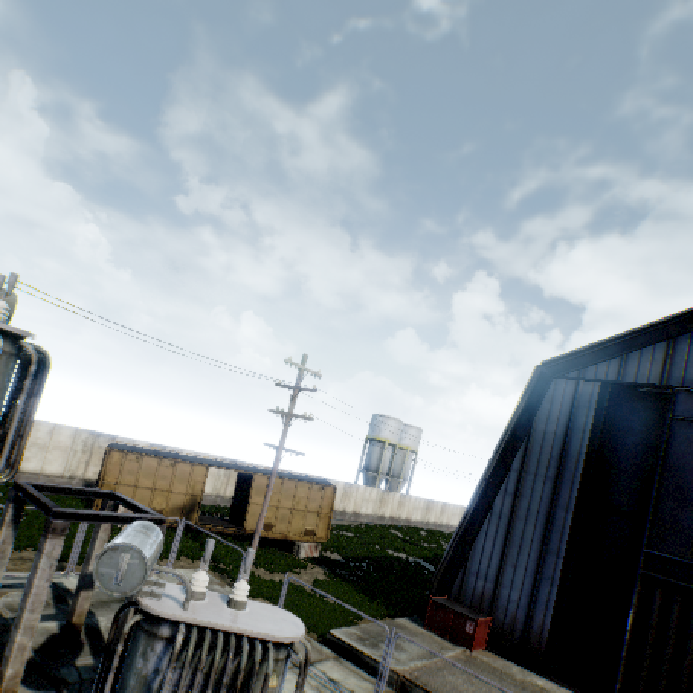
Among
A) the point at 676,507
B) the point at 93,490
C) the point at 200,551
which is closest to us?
the point at 93,490

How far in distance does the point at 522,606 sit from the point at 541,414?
23.6ft

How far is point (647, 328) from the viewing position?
18.6 m

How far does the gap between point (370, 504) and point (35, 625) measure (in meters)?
44.8

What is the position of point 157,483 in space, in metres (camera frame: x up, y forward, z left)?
(-7.08, 23.48, 9.68)

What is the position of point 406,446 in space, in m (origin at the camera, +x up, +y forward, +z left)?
(-14.38, 67.82, -8.06)

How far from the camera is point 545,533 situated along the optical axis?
18.1 m

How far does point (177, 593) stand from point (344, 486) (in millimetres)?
40168

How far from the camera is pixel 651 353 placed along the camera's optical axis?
18.4 meters

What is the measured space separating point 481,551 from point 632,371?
862 cm

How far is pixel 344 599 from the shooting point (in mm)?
20269

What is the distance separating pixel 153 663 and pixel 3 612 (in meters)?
7.12

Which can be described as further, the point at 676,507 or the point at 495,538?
the point at 495,538

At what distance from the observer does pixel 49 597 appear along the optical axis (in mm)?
12365

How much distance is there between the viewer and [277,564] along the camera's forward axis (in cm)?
2312

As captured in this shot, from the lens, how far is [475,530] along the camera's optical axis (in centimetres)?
1945

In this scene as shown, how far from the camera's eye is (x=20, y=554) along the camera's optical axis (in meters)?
15.2

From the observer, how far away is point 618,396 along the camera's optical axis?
1886 cm

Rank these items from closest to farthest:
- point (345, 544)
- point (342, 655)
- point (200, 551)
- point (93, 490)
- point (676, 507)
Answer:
point (93, 490) → point (342, 655) → point (676, 507) → point (200, 551) → point (345, 544)

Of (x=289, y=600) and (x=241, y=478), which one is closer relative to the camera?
(x=289, y=600)

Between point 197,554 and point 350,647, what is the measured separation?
9.17m

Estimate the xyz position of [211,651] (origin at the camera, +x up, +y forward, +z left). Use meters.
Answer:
(-4.84, 7.07, 2.14)

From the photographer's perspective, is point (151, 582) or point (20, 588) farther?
point (20, 588)
